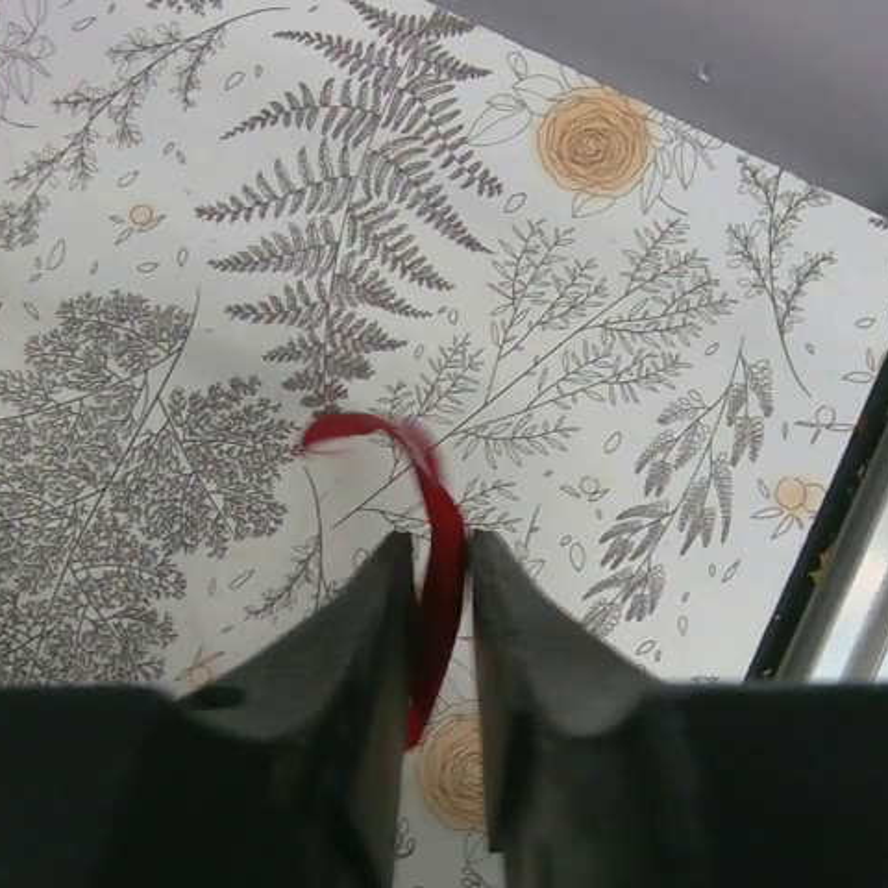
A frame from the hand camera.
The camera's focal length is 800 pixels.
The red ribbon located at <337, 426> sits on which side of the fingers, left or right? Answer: I'd say left.
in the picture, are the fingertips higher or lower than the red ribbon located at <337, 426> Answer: In the picture, the fingertips appear lower than the red ribbon located at <337, 426>.
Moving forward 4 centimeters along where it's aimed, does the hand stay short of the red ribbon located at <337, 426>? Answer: Yes
